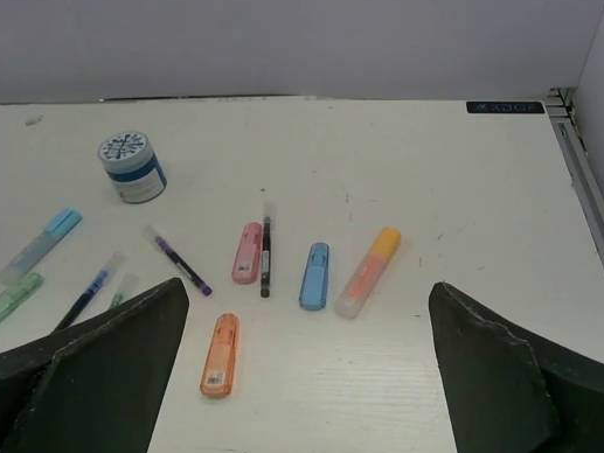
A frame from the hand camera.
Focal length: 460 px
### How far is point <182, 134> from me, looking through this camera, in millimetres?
720 mm

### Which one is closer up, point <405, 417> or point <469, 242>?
point <405, 417>

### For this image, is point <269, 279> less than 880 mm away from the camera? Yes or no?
yes

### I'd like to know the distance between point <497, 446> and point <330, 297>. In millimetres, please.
383 mm

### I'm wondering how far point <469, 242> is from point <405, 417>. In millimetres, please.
213 mm

